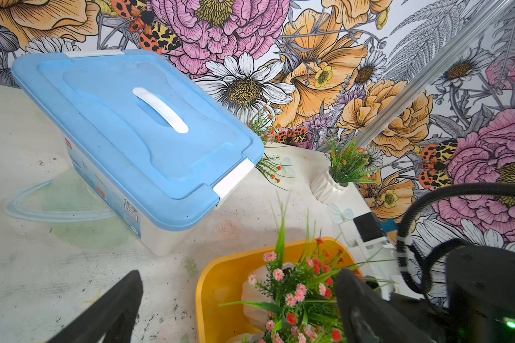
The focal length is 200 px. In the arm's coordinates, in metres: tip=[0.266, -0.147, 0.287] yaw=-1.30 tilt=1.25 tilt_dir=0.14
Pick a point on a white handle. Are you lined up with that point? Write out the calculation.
White handle: at (151, 99)
Where the gripper would land if it went straight down: (167, 340)
Error right in the picture ≈ -0.115 m
Error up in the picture ≈ 0.269 m
Picture right, in the arm's axes = (cos(yaw), sin(yaw)) = (cos(-1.30), sin(-1.30)) = (0.267, -0.964)
Picture up, in the arm's axes = (-sin(yaw), cos(yaw)) = (0.964, 0.267)
Move = error right × picture right + error up × picture up = -0.115 × (0.267, -0.964) + 0.269 × (0.964, 0.267) = (0.229, 0.183) m
Target = tip + move = (0.266, -0.147) + (0.229, 0.183) = (0.495, 0.036) m
Distance to move = √(0.229² + 0.183²) = 0.293 m
Lined up (within 0.02 m)? 0.293 ≥ 0.02, so no
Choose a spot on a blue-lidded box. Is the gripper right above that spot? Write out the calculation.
Blue-lidded box: at (162, 152)
Where the gripper would land if it went straight down: (167, 340)
Error right in the picture ≈ -0.071 m
Error up in the picture ≈ 0.172 m
Picture right, in the arm's axes = (cos(yaw), sin(yaw)) = (cos(-1.30), sin(-1.30)) = (0.267, -0.964)
Picture up, in the arm's axes = (-sin(yaw), cos(yaw)) = (0.964, 0.267)
Move = error right × picture right + error up × picture up = -0.071 × (0.267, -0.964) + 0.172 × (0.964, 0.267) = (0.147, 0.114) m
Target = tip + move = (0.266, -0.147) + (0.147, 0.114) = (0.413, -0.033) m
Distance to move = √(0.147² + 0.114²) = 0.186 m
Lined up (within 0.02 m)? 0.186 ≥ 0.02, so no
